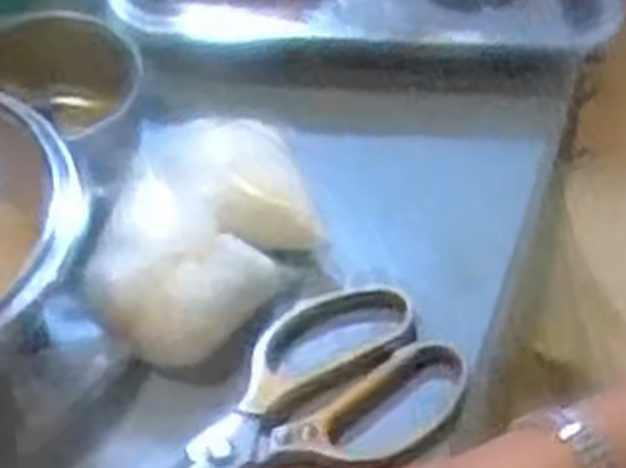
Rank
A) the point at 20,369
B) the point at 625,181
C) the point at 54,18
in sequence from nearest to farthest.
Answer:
the point at 20,369
the point at 54,18
the point at 625,181

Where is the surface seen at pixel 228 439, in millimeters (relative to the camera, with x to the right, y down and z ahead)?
(-39, 96, 644)

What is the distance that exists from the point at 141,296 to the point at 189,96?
0.202 metres

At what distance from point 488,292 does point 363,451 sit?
127 millimetres

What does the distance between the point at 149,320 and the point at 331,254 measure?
0.111 meters

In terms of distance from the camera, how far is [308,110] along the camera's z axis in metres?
0.846

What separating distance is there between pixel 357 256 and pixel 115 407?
0.155 metres

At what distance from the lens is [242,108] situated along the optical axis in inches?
32.87

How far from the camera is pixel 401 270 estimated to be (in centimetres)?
72.6

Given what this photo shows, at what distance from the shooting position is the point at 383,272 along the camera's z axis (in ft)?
2.367

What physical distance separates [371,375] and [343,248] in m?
0.081

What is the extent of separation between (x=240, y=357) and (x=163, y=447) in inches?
2.45

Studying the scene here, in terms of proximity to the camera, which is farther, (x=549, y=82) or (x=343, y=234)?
(x=549, y=82)

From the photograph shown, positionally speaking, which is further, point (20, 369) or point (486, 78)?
point (486, 78)

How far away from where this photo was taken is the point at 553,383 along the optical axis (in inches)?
39.95

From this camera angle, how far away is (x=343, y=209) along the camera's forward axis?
0.739m

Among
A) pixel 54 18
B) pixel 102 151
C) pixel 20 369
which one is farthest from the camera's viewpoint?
pixel 54 18

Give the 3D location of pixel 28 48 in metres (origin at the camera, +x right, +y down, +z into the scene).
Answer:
(-0.169, -0.111, 0.814)

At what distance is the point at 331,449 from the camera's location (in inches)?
25.36

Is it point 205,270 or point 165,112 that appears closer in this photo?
point 205,270

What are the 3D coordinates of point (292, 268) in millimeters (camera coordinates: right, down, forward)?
(-11, 18, 705)

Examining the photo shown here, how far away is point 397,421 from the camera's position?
65.6 centimetres

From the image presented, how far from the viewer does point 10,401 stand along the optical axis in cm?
64.4
